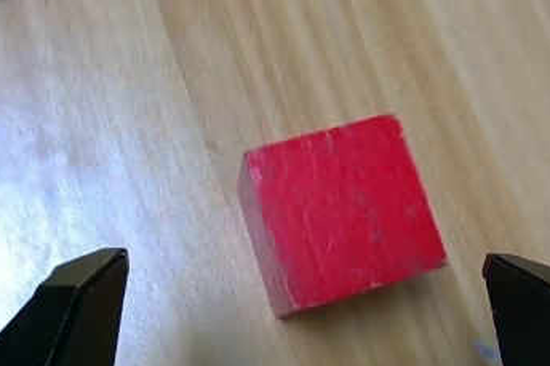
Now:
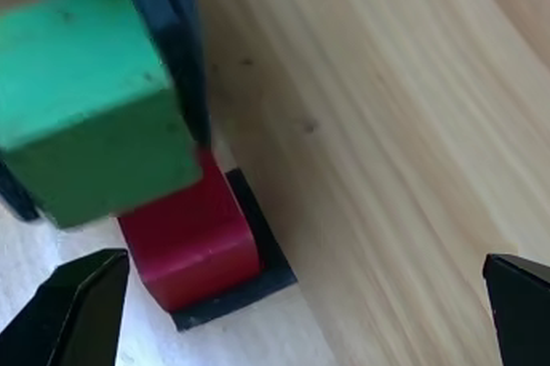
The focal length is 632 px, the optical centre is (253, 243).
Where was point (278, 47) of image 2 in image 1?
out of view
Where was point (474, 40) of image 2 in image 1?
out of view
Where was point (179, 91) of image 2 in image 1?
out of view
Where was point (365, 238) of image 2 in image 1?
out of view
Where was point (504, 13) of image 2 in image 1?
out of view
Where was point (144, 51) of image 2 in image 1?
out of view
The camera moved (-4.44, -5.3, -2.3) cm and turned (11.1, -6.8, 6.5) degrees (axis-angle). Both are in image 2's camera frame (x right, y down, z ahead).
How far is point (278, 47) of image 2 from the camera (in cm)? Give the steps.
Match in image 1: out of view, so can't triangulate
Depth by eye ≈ 28.8 cm
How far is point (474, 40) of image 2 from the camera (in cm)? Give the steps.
Match in image 1: out of view, so can't triangulate
Depth by eye ≈ 28.0 cm
